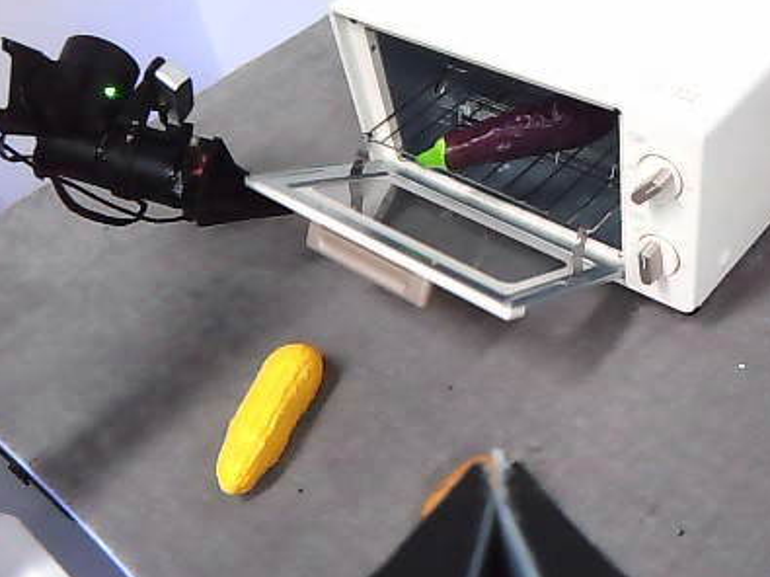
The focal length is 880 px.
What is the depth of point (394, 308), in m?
0.767
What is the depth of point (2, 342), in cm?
79.3
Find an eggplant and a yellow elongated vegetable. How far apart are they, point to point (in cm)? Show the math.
Eggplant: at (554, 123), depth ≈ 68.5 cm
Yellow elongated vegetable: at (281, 394), depth ≈ 67.0 cm
Offset across the image ≈ 29.6 cm
Depth offset = 68.5 − 67.0 = 1.5 cm
Straight-line distance = √(offset across the image² + depth offset²) = √(29.6² + 1.5²) = 29.6 cm
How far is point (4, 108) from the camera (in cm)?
63.4
